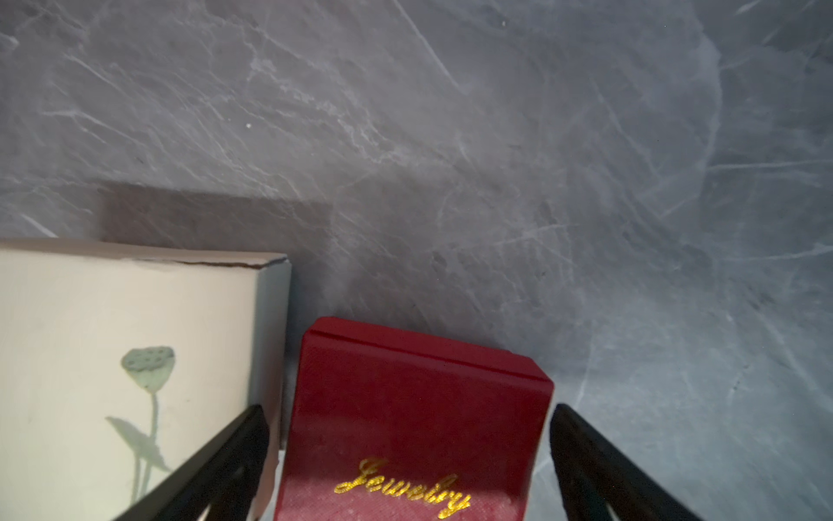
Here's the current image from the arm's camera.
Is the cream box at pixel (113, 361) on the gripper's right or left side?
Left.
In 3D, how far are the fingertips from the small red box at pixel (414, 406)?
Close to 0.6 centimeters.
